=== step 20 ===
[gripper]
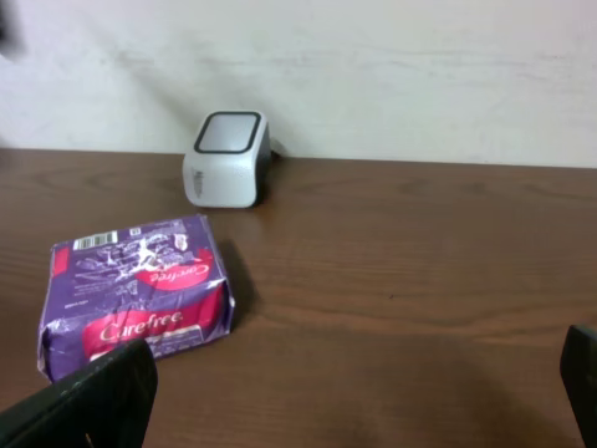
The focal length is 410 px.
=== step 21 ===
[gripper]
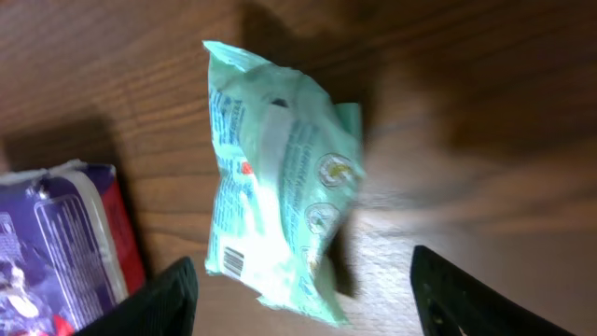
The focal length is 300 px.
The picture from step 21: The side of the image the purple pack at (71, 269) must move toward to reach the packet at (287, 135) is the right.
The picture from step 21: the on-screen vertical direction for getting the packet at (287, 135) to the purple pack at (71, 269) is down
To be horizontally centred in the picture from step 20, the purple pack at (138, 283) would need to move right.
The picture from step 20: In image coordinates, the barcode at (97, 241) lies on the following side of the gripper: left.
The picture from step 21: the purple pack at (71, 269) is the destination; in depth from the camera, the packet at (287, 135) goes farther
